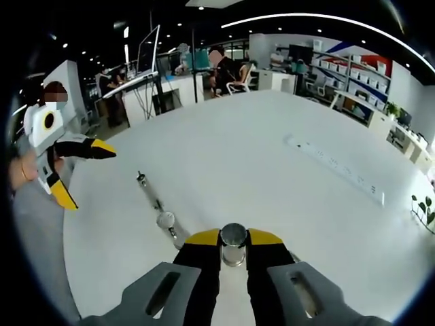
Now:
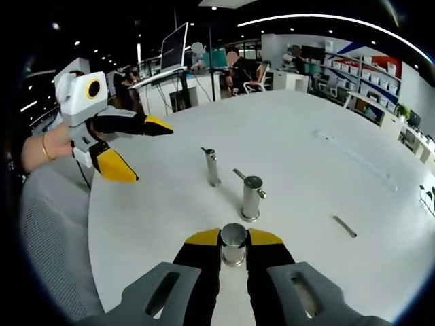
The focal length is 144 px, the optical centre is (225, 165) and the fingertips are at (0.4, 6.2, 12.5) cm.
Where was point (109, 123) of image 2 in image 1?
[66, 148]
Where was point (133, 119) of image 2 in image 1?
[82, 145]
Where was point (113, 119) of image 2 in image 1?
[69, 145]
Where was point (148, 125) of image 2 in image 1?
[94, 149]
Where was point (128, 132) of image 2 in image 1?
[81, 156]
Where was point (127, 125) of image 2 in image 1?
[79, 149]
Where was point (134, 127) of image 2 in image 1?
[84, 151]
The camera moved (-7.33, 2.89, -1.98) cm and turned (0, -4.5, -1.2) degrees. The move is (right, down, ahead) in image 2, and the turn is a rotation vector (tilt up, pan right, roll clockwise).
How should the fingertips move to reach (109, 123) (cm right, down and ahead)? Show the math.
Match in image 1: (66, 148)
Lens distortion: significant, but it mostly cancels in the depth
Corrected for the turn = (66, 148) rotated by (0, 4.5, 1.2) degrees = (89, 146)
Parallax in y = 146 - 123 = 23 px
Pixels from centre = 146 - 165 = -19 px
Depth = (focal length * move down - pixels from centre * move ahead) / parallax = (144 * 2.89 - (-19) * (-1.98)) / 23 = (416.16 - 37.62) / 23 = 378.54 / 23 = 16.5 cm
Right of the camera ≈ -18.5 cm
Down from the camera ≈ -6.6 cm
From the fingertips = (right, down, depth) - fingertips = (-18.5, -6.6, 16.5) - (0.4, 6.2, 12.5) = (-18.9, -12.8, 4.0) cm
Would closing now pinch that exact spot? no
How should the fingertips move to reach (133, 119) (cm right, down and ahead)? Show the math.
Match in image 1: (82, 145)
Lens distortion: too large to triangulate
Depth by eye ≈ 17.2 cm
Right of the camera ≈ -13.6 cm
Down from the camera ≈ -6.7 cm
From the fingertips = (right, down, depth) - fingertips = (-13.6, -6.7, 17.2) - (0.4, 6.2, 12.5) = (-14.0, -12.9, 4.7) cm
Would closing now pinch that exact spot? no
